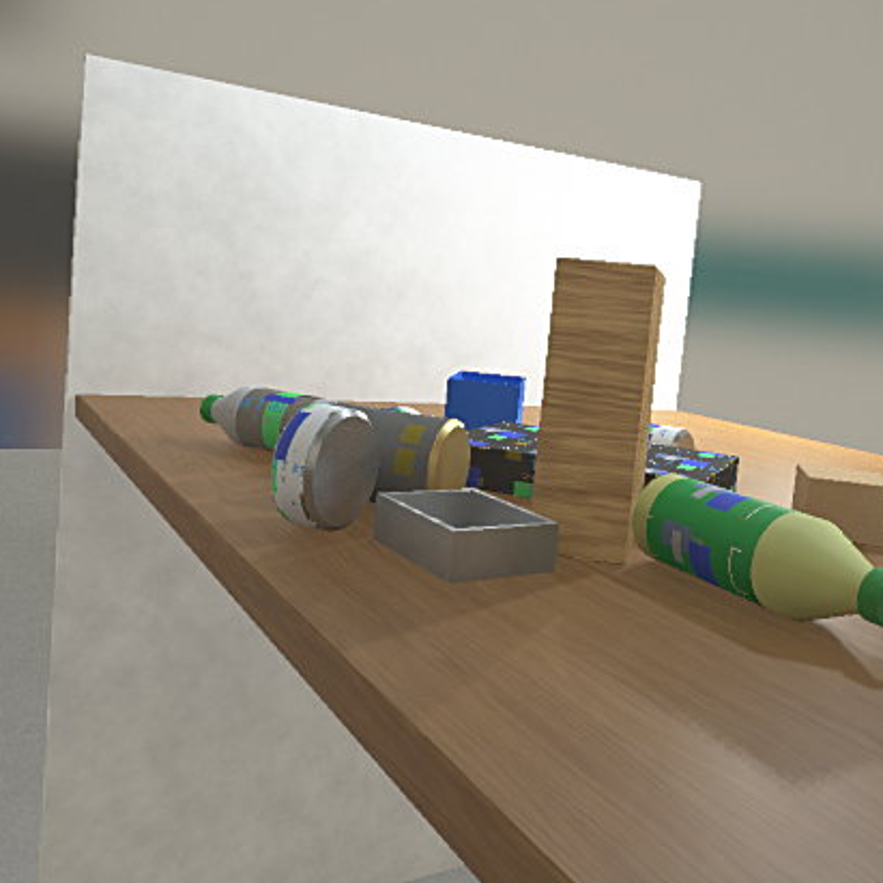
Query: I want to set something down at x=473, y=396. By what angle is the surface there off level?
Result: 90°.
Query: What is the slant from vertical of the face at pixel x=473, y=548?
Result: 0°.
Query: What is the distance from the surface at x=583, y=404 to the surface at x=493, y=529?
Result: 11.2 centimetres.
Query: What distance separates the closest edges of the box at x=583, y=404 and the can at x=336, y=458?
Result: 11.7 centimetres.
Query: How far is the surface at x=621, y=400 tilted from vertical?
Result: 0°.
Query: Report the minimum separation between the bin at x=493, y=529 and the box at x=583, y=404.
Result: 1.1 centimetres.
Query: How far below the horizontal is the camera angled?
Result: 9°.
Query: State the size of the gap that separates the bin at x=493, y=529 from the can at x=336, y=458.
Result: 2.6 centimetres.
